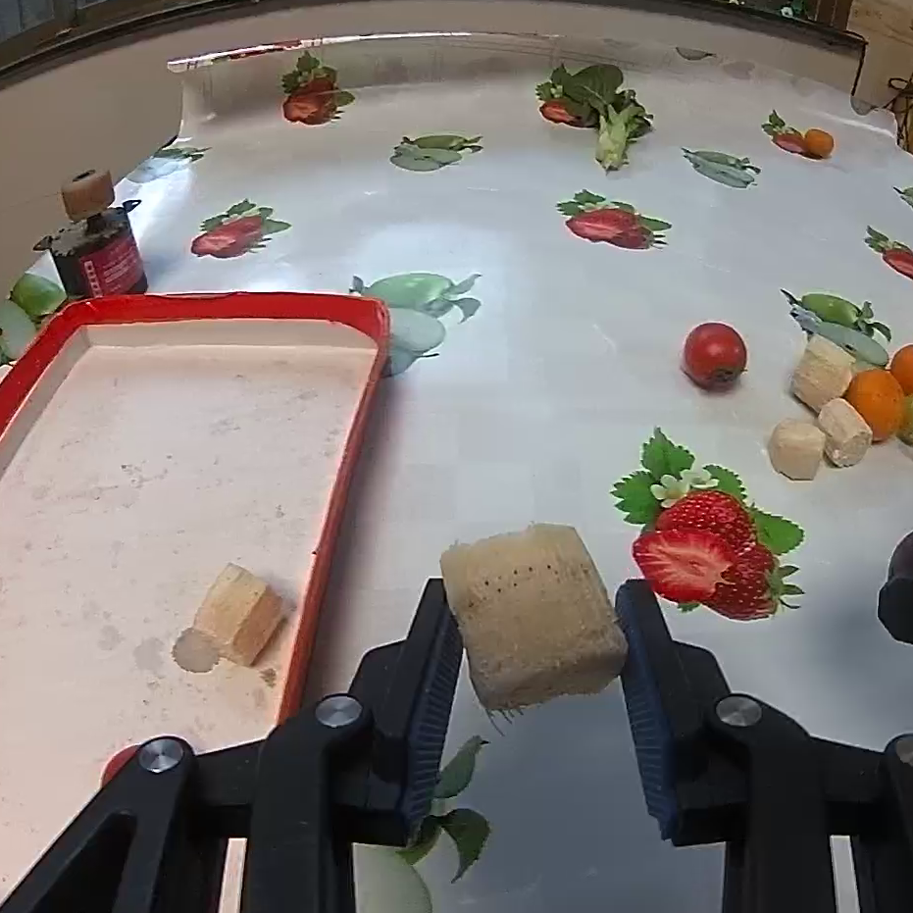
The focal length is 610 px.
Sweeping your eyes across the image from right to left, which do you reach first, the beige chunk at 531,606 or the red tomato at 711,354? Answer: The red tomato.
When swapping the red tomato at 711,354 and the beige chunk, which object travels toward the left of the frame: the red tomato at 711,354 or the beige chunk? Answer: The red tomato.
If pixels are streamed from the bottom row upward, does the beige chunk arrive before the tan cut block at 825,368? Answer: Yes.
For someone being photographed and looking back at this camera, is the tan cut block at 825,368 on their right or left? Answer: Left.
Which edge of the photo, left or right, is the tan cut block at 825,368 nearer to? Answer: Right.
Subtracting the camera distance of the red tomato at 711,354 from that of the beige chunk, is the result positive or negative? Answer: Negative.
